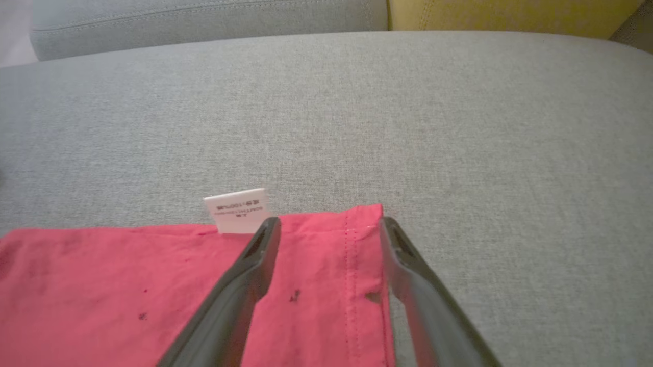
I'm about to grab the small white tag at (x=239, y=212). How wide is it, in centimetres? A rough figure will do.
approximately 3 cm
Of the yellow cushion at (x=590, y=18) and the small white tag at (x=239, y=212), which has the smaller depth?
the small white tag
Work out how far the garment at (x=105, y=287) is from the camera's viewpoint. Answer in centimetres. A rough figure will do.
approximately 13 cm
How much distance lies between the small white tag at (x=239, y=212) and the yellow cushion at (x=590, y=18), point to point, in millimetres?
approximately 476 mm
